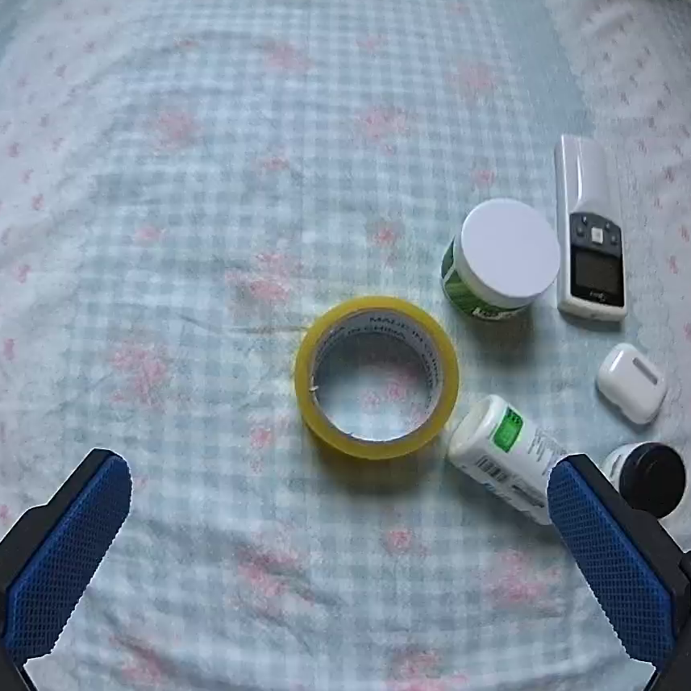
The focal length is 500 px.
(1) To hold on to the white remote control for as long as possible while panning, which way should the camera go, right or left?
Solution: right
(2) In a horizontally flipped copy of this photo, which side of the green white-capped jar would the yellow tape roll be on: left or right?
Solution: right
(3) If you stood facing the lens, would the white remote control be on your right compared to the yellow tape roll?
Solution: no
